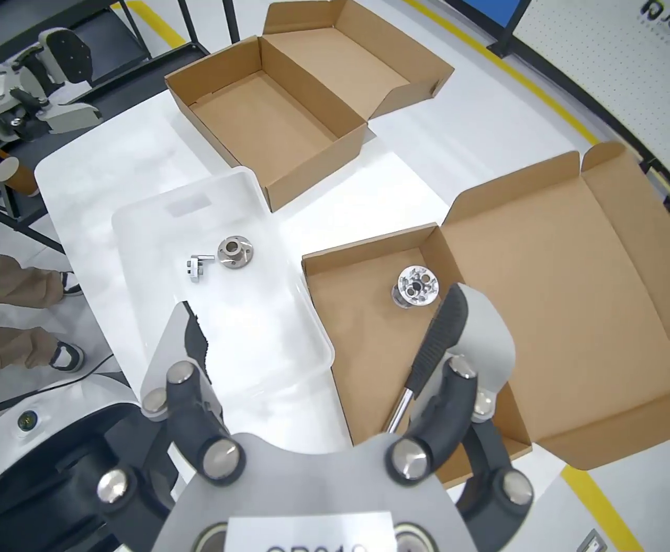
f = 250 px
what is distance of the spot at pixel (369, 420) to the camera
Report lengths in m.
0.349m.
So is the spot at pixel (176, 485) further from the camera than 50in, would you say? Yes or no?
No.
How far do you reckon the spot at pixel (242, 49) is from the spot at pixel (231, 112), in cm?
12.6cm.
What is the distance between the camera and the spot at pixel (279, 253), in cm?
40.0cm.
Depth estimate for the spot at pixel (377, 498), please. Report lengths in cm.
5.2cm.
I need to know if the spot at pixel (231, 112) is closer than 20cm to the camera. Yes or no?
No.
